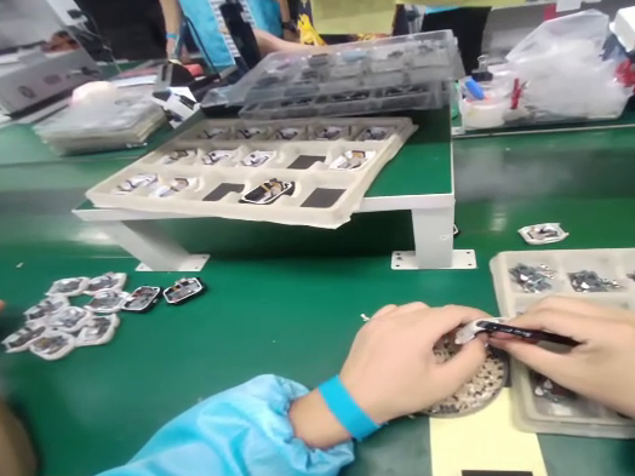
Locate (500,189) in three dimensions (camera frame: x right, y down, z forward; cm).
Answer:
(39.5, -14.0, 77.9)

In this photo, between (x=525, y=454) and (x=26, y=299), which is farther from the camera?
(x=26, y=299)

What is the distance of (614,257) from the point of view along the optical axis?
0.353 m

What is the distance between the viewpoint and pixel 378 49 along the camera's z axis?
1.919 feet

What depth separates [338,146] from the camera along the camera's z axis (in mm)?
412

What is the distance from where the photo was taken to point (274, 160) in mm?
432

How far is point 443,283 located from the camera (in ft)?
1.547

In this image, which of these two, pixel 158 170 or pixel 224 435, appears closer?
pixel 224 435

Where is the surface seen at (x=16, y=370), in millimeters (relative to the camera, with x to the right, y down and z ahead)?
(-340, 203, 472)

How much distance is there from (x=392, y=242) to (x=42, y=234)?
1.099 metres

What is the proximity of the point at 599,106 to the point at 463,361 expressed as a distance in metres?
0.688

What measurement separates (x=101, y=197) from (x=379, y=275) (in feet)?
1.053

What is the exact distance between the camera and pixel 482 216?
0.823 meters

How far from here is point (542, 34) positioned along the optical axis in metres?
0.585

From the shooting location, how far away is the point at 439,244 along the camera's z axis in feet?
1.260

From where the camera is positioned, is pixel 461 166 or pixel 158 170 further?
pixel 461 166

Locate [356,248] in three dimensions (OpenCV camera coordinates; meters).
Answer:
(0.053, 0.019, 0.496)

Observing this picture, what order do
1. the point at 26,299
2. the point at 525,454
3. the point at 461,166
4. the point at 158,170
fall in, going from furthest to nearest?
the point at 461,166 → the point at 26,299 → the point at 158,170 → the point at 525,454

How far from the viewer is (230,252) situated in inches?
21.65

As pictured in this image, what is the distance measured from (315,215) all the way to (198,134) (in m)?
0.311

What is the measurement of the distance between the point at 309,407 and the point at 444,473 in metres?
0.124

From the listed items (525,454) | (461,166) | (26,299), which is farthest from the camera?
(461,166)

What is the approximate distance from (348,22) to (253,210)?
17.89 inches
